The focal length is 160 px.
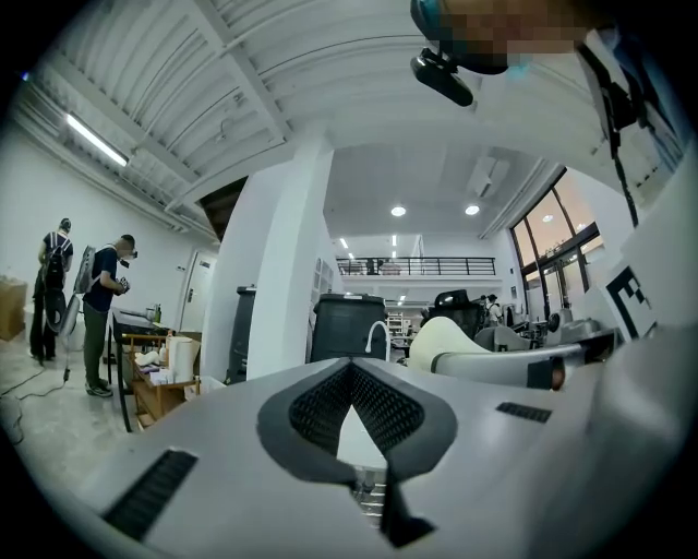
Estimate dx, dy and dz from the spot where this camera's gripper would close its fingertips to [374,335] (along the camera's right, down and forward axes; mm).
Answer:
(166, 352, 1014)

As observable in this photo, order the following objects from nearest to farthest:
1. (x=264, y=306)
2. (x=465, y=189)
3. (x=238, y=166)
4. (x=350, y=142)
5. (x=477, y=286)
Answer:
1. (x=264, y=306)
2. (x=350, y=142)
3. (x=238, y=166)
4. (x=465, y=189)
5. (x=477, y=286)

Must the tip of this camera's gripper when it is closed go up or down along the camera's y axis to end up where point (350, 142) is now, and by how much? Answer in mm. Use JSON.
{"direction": "up", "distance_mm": 1255}

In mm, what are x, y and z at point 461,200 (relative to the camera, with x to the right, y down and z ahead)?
(3945, -2771, 4825)

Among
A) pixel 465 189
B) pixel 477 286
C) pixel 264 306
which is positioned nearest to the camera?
pixel 264 306

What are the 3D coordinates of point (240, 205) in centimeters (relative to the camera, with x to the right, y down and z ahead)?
(-111.4, -74.3, 141.1)

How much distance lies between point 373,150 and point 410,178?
148.6 centimetres

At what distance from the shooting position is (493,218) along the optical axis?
4.983m

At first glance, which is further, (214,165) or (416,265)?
(416,265)

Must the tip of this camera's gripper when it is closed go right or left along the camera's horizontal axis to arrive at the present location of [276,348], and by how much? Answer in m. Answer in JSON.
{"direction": "left", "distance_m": 0.338}

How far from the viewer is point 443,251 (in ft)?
19.415

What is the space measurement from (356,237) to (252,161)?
568.4cm

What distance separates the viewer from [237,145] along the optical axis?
1.340m

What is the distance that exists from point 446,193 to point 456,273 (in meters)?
2.944

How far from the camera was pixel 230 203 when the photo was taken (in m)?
2.016

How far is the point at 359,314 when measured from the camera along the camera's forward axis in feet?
3.783

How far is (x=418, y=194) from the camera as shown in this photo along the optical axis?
16.576 feet

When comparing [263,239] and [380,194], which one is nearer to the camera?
[263,239]

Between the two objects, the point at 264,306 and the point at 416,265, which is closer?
the point at 264,306

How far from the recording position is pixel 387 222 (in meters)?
6.313

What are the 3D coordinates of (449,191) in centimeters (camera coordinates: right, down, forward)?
(335.6, -293.6, 465.4)

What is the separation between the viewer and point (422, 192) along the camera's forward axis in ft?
16.273

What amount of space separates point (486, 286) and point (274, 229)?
700.4 centimetres

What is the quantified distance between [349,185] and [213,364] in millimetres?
5740

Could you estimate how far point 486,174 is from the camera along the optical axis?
3.413 m

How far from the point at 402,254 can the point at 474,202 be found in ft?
11.016

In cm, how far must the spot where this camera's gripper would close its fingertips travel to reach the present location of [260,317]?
77.5
